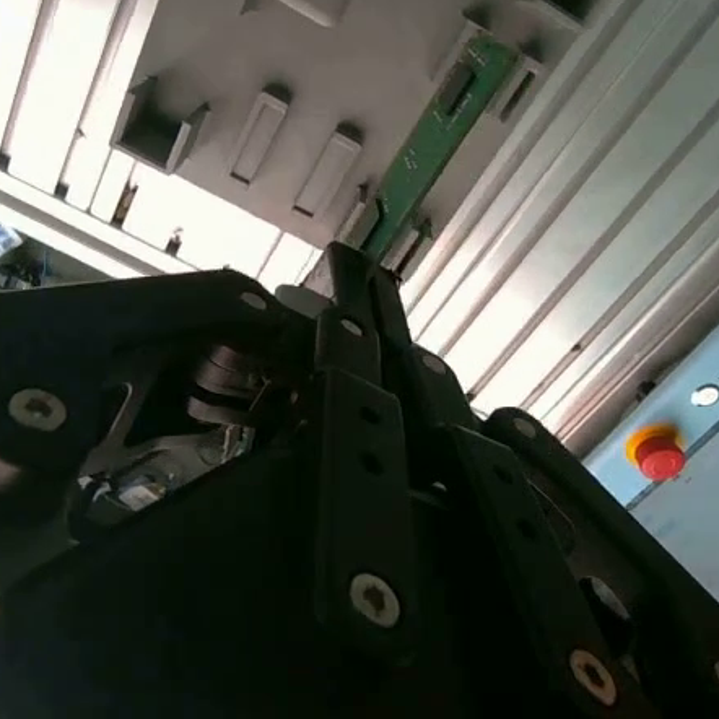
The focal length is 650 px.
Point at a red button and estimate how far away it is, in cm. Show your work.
Position in the image: (659, 457)
Edges: (648, 438), (671, 477)
Size in the image = √((671 − 648)² + (477 − 438)²) = 45 px
Physical size ≈ 2.9 cm
Distance from the camera = focal length × physical size / size in the image = 650 × 2.9 / 45 = 41.9 cm
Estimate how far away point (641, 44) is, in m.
0.348
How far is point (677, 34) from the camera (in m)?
0.345
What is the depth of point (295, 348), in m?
0.119
